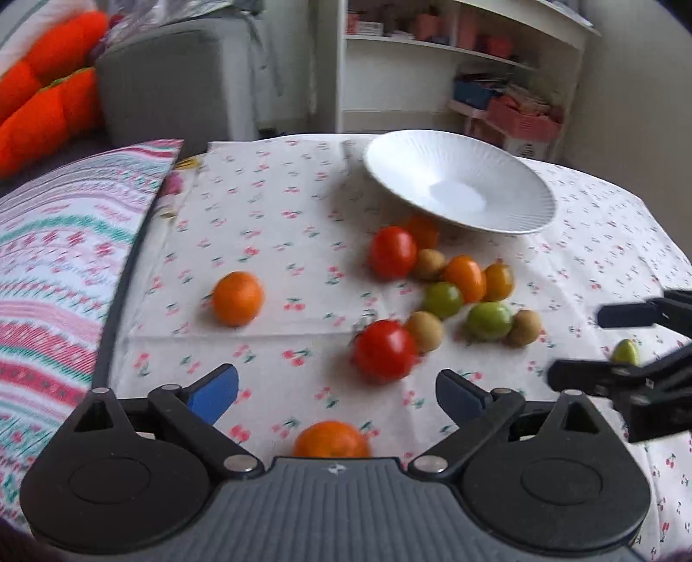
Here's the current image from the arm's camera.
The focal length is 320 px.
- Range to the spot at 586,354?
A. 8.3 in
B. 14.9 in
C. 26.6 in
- A
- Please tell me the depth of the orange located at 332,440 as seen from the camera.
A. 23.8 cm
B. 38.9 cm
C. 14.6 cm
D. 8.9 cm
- C
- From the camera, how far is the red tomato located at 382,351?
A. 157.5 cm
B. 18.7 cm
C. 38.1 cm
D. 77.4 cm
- B
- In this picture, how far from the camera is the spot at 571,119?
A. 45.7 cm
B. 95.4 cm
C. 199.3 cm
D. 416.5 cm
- B
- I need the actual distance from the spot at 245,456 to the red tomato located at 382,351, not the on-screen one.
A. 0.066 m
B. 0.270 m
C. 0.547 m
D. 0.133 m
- D
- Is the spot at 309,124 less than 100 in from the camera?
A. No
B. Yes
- B
